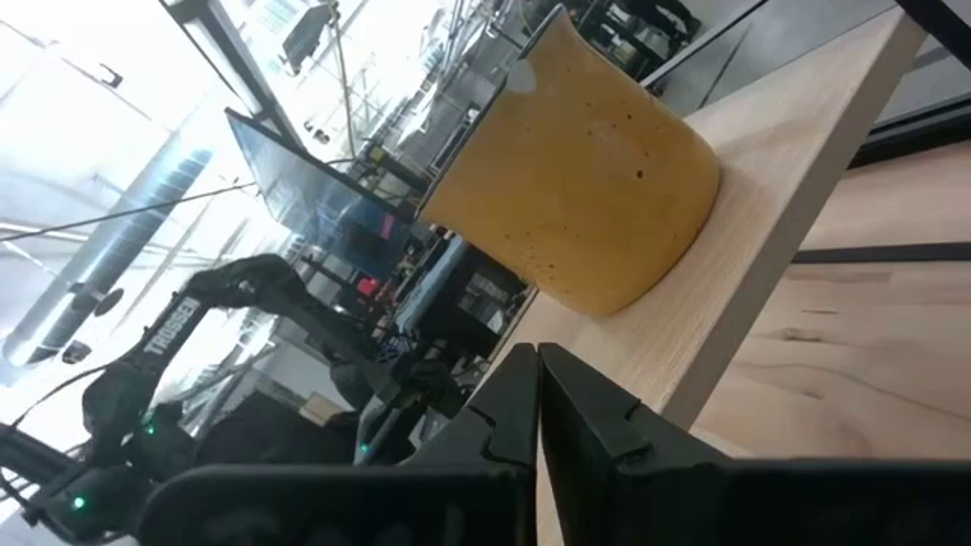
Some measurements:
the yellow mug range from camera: 0.182 m.
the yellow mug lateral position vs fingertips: 0.025 m right.
